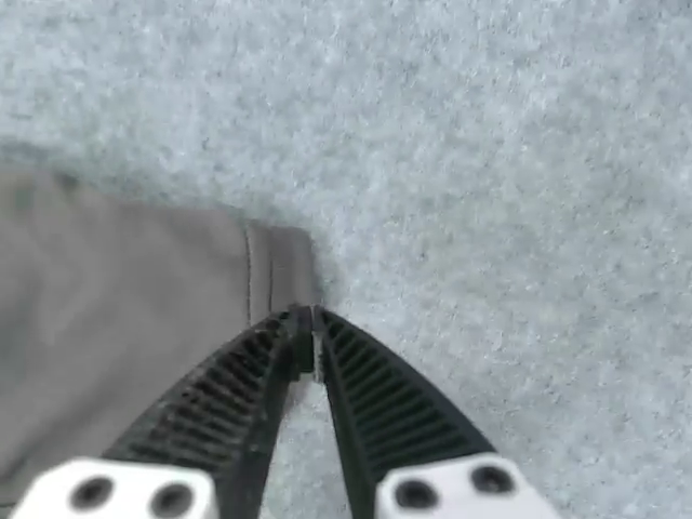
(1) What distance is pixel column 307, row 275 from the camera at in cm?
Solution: 18.4 centimetres
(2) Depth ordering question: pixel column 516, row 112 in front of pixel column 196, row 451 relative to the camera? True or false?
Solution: false
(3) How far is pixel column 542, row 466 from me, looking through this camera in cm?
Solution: 21.8 centimetres
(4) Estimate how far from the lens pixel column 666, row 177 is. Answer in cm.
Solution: 19.7 centimetres
